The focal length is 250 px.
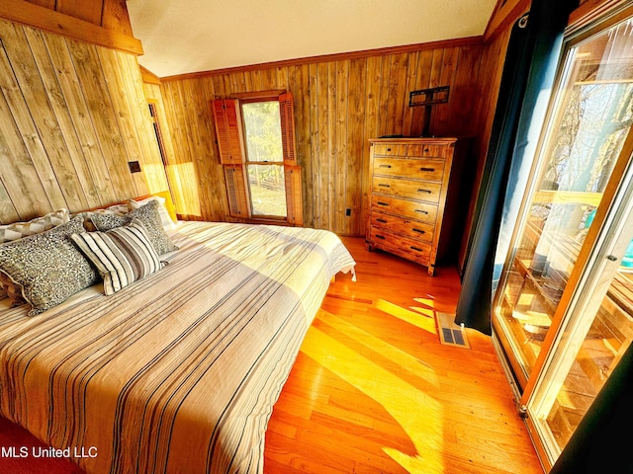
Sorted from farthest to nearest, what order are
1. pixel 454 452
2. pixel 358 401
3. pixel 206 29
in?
pixel 206 29, pixel 358 401, pixel 454 452

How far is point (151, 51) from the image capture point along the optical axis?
3189mm

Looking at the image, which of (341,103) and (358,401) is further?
(341,103)

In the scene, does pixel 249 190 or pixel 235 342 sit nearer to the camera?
pixel 235 342

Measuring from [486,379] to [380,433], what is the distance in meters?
0.77

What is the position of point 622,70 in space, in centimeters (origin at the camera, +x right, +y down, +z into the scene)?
(137, -75, 112)

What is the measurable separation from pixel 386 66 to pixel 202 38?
2.19m

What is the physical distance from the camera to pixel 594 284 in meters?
1.02

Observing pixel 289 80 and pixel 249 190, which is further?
pixel 249 190

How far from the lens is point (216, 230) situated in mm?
2393

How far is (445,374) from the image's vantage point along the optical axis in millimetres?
1558

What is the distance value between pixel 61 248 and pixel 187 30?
2795 mm

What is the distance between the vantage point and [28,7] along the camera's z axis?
5.42ft

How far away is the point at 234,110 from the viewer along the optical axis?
3.56 meters

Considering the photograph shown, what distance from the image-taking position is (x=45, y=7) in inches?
68.4

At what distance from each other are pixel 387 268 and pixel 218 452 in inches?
92.7

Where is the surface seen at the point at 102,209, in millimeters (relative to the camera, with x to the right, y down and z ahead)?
(-1744, -221, 2029)

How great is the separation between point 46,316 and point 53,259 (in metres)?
0.29

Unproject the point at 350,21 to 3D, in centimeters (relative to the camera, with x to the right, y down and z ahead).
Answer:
(35, -220, 254)

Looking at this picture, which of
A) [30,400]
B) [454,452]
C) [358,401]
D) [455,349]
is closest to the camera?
[30,400]

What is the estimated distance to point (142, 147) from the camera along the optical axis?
97.8 inches

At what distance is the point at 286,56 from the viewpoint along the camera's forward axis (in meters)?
3.16

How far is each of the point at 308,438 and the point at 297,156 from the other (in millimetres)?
3234
